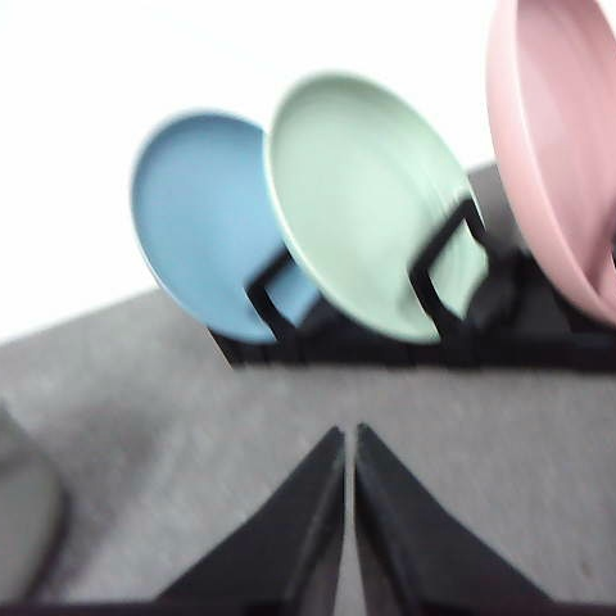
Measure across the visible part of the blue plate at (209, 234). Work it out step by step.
Real span ~ 18.9 cm
Opposite edges: (188, 117), (227, 334)
Span in the image = sqrt((227 - 188)**2 + (334 - 117)**2) = 220 px
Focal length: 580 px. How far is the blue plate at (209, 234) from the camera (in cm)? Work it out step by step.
Distance = focal length * real span / span in the image = 580 * 18.9 / 220 = 49.8 cm
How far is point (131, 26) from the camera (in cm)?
67.6
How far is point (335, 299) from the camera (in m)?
0.351
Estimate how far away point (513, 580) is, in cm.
7.1
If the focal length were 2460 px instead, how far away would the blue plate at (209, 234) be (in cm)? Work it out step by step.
Distance = focal length * real span / span in the image = 2460 * 18.9 / 220 = 211.3 cm
